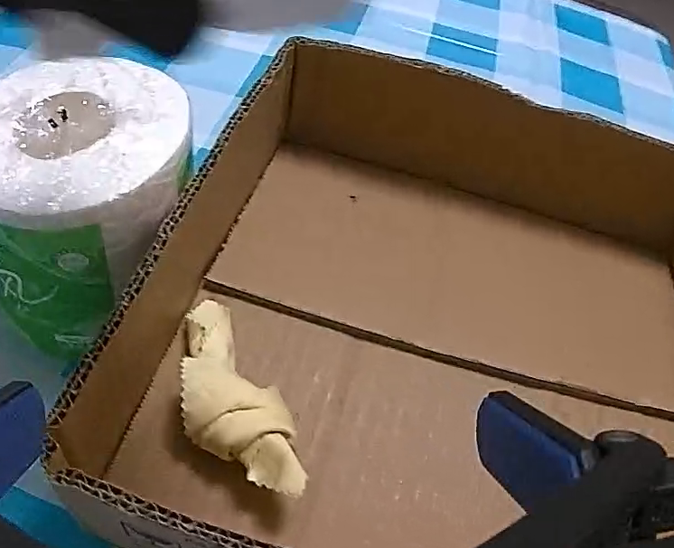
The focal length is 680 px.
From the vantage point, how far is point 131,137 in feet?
0.776

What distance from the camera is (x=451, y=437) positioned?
0.273 metres

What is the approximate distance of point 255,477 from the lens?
229 millimetres

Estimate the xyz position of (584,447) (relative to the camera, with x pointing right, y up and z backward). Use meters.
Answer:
(0.042, -0.029, -0.106)

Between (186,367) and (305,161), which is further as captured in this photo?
(305,161)

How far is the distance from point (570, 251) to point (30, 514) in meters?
0.294

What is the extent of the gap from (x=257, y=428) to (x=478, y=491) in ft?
0.310

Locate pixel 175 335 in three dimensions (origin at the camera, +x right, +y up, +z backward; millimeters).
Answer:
(-68, -27, -279)

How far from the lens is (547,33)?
0.538 metres

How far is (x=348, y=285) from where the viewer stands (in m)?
0.315

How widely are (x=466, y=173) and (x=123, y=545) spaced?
25.6cm

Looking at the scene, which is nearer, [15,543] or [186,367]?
[15,543]

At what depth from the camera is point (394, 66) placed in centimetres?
32.7

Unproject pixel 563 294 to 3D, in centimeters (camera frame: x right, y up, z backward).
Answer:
(11.6, -1.1, -33.1)

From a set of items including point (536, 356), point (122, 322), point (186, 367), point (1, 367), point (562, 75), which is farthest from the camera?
point (562, 75)

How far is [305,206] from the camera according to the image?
34.5 cm

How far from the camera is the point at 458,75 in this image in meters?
0.323

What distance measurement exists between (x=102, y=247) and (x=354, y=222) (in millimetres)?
148

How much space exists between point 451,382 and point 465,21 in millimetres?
356

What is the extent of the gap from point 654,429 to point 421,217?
16.1 cm

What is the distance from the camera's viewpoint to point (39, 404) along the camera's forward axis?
131 millimetres

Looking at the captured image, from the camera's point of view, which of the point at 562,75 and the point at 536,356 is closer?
the point at 536,356

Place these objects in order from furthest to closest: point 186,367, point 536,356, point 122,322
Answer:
point 536,356
point 186,367
point 122,322
